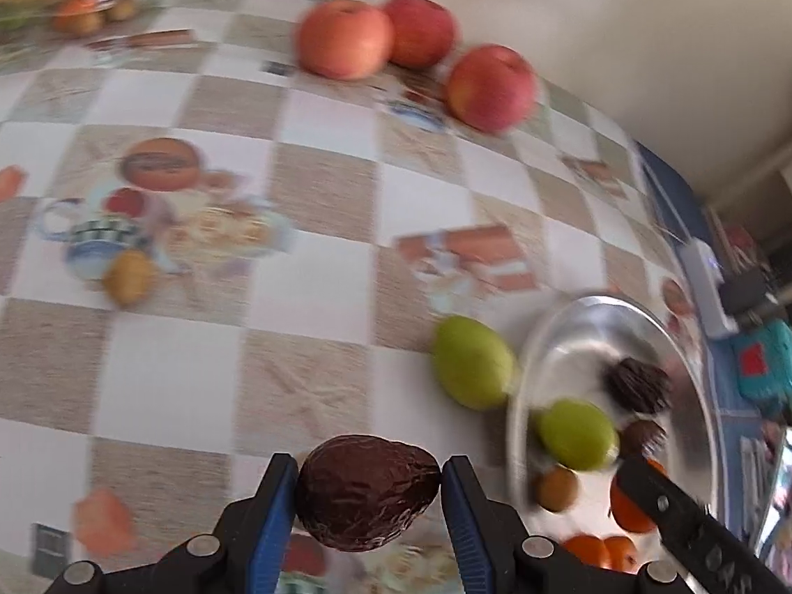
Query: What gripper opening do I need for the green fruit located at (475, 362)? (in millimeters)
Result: 45 mm.
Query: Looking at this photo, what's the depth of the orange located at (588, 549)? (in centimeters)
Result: 19.4 cm.
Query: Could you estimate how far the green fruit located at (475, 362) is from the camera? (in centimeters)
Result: 20.2 cm.
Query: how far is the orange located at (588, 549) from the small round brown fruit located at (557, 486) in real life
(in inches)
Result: 1.6 in.
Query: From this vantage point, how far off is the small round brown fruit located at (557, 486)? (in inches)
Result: 8.3 in.
